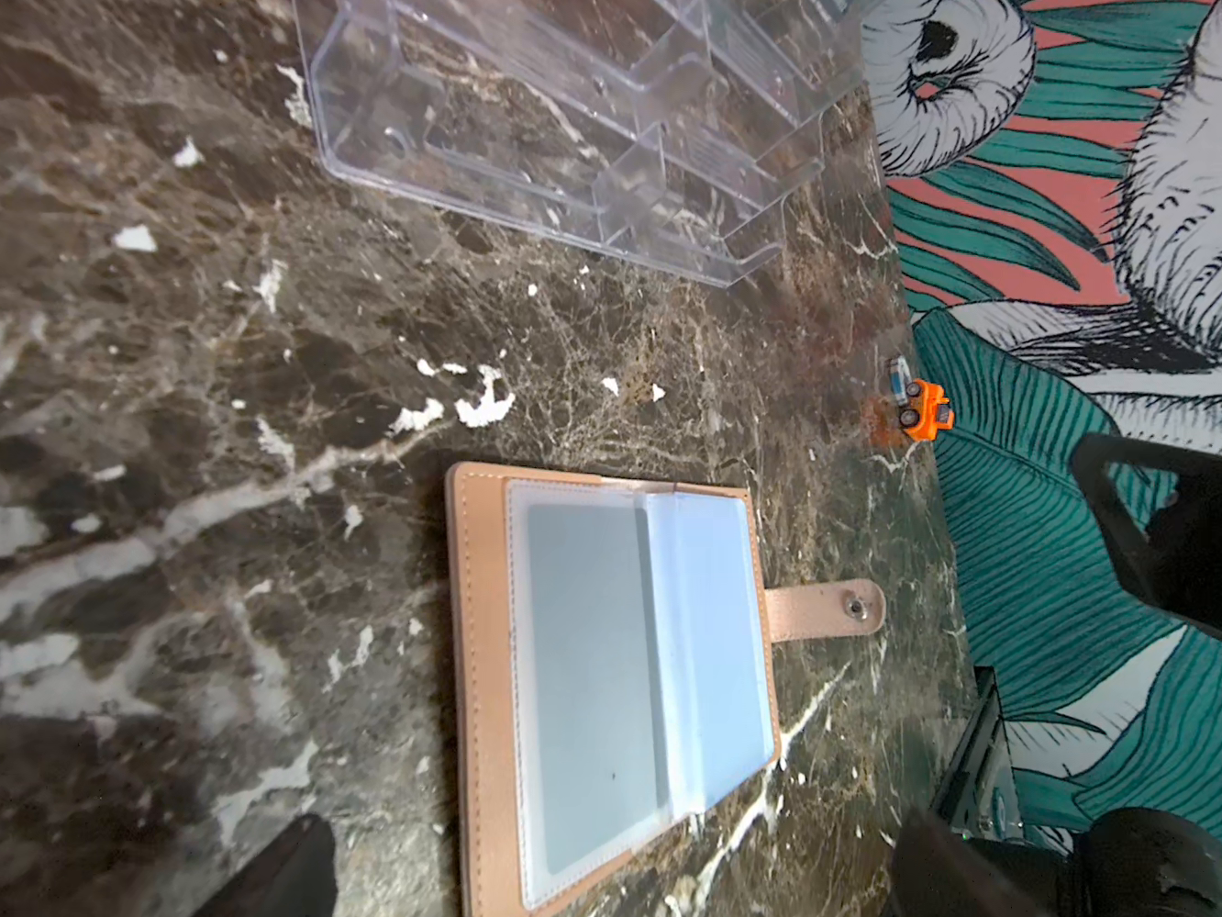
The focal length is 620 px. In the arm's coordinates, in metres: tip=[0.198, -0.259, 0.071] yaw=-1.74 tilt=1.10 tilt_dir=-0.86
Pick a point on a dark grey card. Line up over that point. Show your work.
Dark grey card: at (589, 686)
Going straight down, the gripper lands at: (392, 803)
Gap right in the picture ≈ 0.052 m
Gap up in the picture ≈ 0.022 m
Picture right, in the arm's axes = (cos(yaw), sin(yaw)) = (cos(-1.74), sin(-1.74)) = (-0.168, -0.986)
Picture up, in the arm's axes = (-sin(yaw), cos(yaw)) = (0.986, -0.168)
Move = gap right · picture right + gap up · picture up = 0.052 · (-0.168, -0.986) + 0.022 · (0.986, -0.168) = (0.013, -0.055) m
New position = tip + move = (0.198, -0.259) + (0.013, -0.055) = (0.211, -0.314) m
Distance to move = √(0.013² + (-0.055)²) = 0.057 m
Lined up to begin with (within 0.02 m)? 0.057 ≥ 0.02, so no
